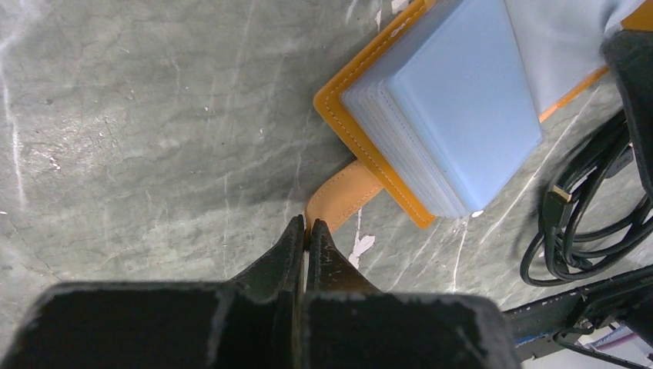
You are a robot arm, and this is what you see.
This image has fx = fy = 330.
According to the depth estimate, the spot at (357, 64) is 13 centimetres from the camera.
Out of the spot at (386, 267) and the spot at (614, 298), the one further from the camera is the spot at (614, 298).
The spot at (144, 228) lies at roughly 15 centimetres from the camera.
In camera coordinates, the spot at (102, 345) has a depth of 3 centimetres.
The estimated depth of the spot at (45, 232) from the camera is 13 centimetres.
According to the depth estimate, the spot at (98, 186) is 13 centimetres from the camera.
